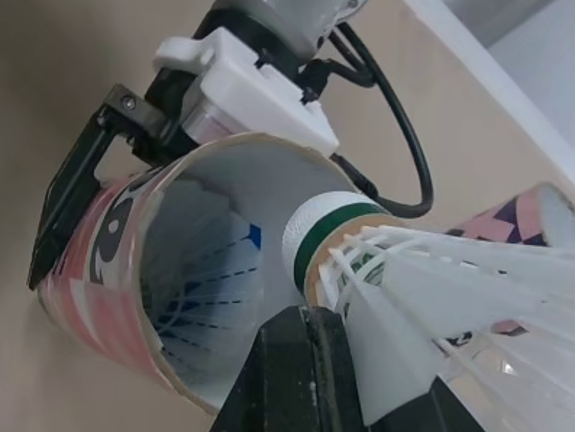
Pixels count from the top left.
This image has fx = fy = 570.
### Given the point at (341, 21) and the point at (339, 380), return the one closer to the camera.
The point at (339, 380).

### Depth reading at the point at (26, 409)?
About 215 mm.

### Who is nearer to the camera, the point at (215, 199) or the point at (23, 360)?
The point at (215, 199).

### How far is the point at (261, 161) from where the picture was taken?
About 138 mm.

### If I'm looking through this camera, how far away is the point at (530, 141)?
About 818 mm.

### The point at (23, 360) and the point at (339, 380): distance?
About 196 mm.

